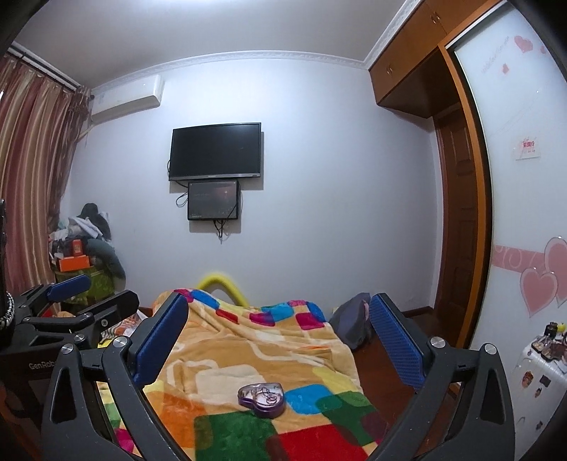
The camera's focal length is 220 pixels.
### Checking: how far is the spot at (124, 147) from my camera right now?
155 cm

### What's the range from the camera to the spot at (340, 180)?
166 cm

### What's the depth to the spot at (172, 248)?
163 cm

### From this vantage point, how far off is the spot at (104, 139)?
152 cm

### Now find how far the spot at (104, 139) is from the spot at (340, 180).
229 cm

